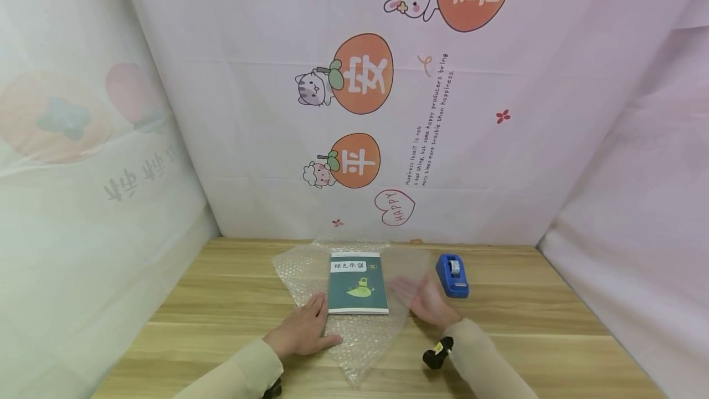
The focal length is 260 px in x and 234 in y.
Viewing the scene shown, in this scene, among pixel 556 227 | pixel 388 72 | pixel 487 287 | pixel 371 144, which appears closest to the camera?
pixel 388 72

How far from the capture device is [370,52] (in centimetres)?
50.8

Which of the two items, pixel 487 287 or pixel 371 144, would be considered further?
pixel 487 287

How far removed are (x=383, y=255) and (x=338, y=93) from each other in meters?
0.489

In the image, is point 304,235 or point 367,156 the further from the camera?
point 304,235

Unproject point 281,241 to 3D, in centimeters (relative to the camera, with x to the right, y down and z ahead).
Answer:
(-20.0, 14.4, 79.5)

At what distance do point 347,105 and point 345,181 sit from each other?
207 mm

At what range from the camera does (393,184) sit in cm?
68.2

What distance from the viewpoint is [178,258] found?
65.1 centimetres

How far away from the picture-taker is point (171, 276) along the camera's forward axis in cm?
64.1

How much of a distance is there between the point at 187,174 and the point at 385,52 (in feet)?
1.903

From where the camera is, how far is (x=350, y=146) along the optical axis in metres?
0.630

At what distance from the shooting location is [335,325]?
22.61 inches

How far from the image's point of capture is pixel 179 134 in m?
0.643

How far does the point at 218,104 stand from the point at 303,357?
2.031 ft

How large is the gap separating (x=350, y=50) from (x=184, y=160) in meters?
0.500

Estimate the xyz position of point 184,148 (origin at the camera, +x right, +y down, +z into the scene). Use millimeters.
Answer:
(-413, -142, 669)

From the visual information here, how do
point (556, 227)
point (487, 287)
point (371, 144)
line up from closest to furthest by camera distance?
1. point (371, 144)
2. point (487, 287)
3. point (556, 227)

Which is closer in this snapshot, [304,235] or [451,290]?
[451,290]

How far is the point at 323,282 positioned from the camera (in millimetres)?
680

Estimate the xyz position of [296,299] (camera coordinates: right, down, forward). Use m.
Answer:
(-0.120, 0.264, 0.622)

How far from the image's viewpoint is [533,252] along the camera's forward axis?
789 millimetres

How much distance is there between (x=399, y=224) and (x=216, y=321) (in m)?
0.520
